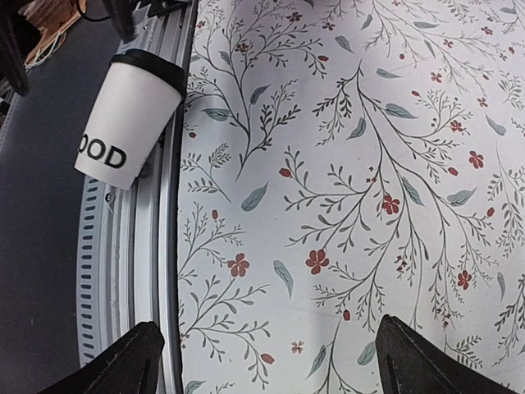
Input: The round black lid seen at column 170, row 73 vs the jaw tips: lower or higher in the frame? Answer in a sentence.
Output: In the frame, the round black lid seen at column 170, row 73 appears higher than the jaw tips.
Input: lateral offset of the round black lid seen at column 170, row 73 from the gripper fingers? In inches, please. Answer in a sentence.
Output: The lateral move that lines the hand up with the round black lid seen at column 170, row 73 is 3.2 inches to the left.
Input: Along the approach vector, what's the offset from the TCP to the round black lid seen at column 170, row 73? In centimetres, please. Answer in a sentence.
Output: Counting only the direction the gripper points, the round black lid seen at column 170, row 73 is ahead of the jaw tips by 18.1 centimetres.
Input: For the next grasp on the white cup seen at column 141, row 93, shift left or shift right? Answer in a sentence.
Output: With the gripper as reference, the white cup seen at column 141, row 93 sits to the left.
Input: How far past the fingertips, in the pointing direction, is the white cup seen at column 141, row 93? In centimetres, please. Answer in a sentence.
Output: Along the gripper's pointing direction, the white cup seen at column 141, row 93 lies ahead of the fingertips by 16.2 centimetres.
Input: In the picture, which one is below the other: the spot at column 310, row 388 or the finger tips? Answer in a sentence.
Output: The spot at column 310, row 388 appears below the finger tips in the picture.
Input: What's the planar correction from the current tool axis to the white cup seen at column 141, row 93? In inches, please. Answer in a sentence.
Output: The alignment correction needed for the white cup seen at column 141, row 93 in the gripper's own frame is 4.0 inches to the left and 3.0 inches up.
